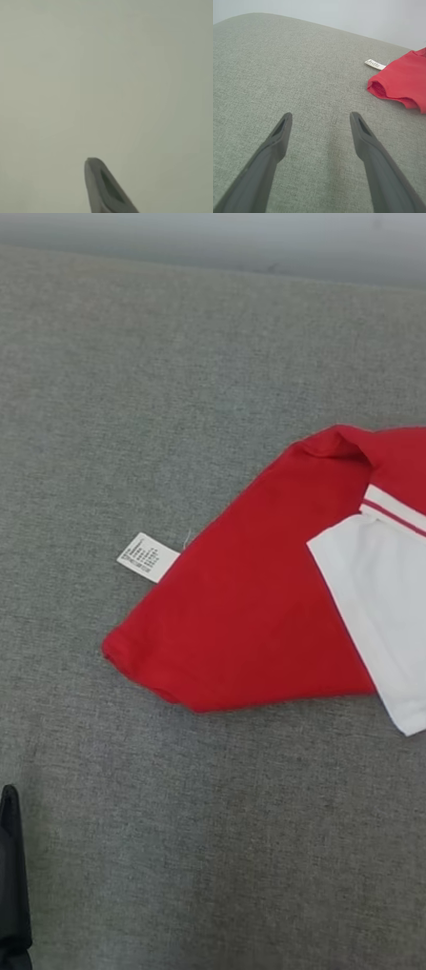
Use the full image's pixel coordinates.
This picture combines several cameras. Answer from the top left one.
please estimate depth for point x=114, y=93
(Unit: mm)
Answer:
About 354mm.
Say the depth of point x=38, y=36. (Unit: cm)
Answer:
About 32.3cm.
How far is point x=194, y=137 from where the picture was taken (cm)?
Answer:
About 38.7cm.
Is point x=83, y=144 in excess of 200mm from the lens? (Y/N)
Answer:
Y.
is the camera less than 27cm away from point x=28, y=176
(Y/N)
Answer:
N.
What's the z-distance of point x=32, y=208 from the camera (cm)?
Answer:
About 37.4cm.
